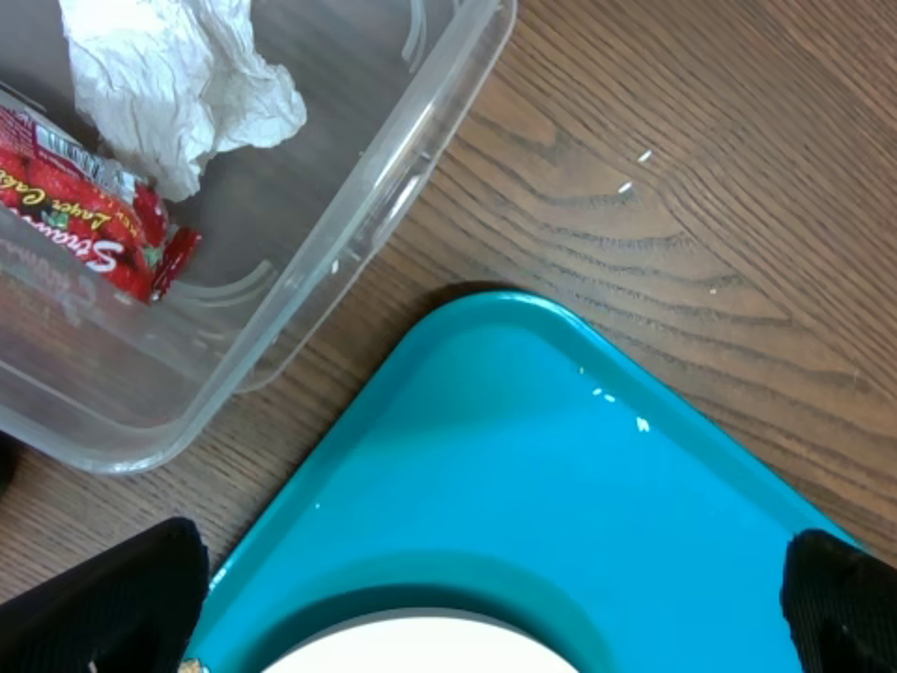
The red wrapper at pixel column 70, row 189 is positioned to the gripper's left.
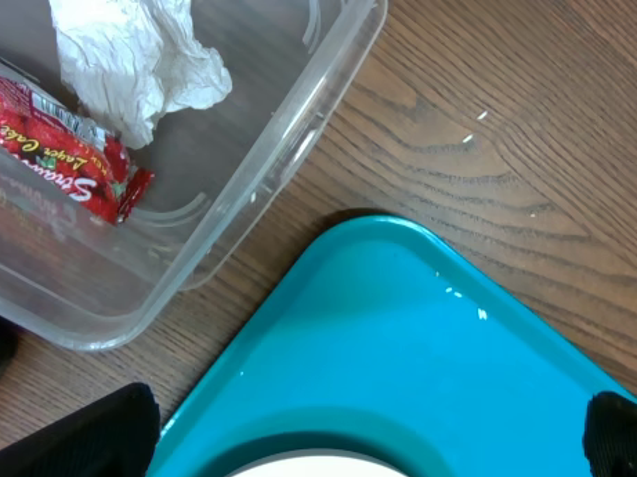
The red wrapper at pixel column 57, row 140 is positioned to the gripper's left.
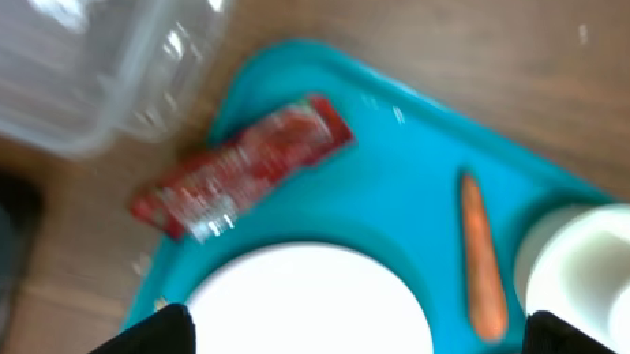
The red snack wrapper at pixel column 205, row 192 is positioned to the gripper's left.
